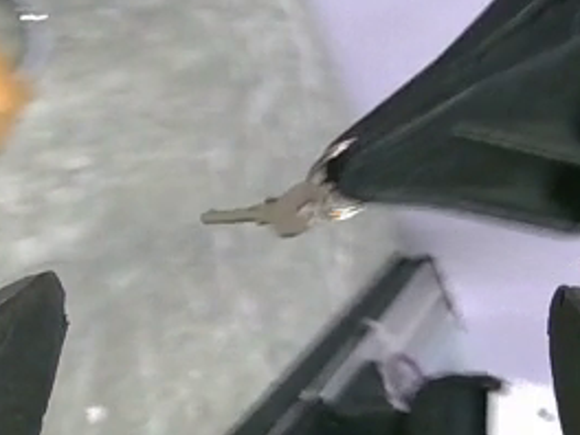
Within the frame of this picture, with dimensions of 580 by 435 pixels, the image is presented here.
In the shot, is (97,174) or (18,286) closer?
(18,286)

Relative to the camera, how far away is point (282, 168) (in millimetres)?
723

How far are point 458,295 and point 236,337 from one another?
366mm

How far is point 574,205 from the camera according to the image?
250 millimetres

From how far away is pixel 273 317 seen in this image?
0.664 metres

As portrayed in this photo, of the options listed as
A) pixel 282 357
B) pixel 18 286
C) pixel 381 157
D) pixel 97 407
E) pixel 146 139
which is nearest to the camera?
pixel 18 286

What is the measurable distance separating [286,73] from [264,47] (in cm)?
3.5

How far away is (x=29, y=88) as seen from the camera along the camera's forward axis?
0.515 metres

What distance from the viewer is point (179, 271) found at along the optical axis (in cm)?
58.8

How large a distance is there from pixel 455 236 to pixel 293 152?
0.240m

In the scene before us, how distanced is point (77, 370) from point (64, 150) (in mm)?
132

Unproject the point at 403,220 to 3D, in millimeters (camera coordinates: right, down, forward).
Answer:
(119, 3, 894)

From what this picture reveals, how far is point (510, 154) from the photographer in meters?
0.241

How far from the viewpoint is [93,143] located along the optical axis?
1.804 ft

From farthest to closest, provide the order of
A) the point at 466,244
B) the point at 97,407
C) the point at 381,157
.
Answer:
1. the point at 466,244
2. the point at 97,407
3. the point at 381,157

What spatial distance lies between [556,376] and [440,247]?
2.539 feet

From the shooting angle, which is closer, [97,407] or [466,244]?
[97,407]

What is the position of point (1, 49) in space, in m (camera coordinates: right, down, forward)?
(-0.167, -0.097, 0.504)

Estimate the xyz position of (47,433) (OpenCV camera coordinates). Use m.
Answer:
(-0.131, 0.117, 0.474)

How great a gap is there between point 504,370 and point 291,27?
43.4 cm

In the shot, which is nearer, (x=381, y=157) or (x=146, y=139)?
(x=381, y=157)

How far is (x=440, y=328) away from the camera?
2.933ft

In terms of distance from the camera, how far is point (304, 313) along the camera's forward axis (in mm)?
700
